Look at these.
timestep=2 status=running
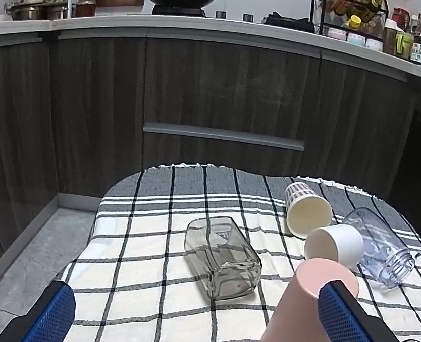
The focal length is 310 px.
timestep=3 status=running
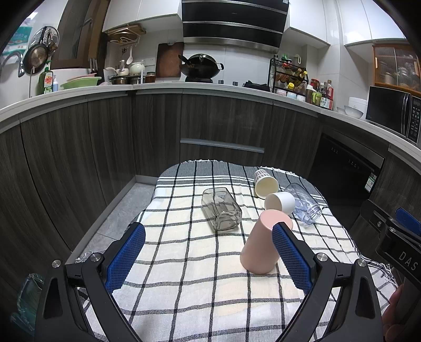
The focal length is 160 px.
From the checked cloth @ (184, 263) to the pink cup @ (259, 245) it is 0.138 m.
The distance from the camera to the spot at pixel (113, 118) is 0.823 m.
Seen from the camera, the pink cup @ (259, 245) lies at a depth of 0.232 m.
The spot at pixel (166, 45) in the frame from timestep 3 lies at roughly 1.162 m from the camera.
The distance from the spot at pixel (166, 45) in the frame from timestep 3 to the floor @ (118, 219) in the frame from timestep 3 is 1.626 m.
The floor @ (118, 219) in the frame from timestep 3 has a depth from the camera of 0.952 m.
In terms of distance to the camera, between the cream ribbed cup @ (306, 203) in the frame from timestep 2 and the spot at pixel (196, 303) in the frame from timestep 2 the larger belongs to the cream ribbed cup @ (306, 203) in the frame from timestep 2.
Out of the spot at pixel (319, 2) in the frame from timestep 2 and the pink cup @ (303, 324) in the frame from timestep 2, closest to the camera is the pink cup @ (303, 324) in the frame from timestep 2.
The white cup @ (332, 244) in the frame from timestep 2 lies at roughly 0.364 m from the camera.
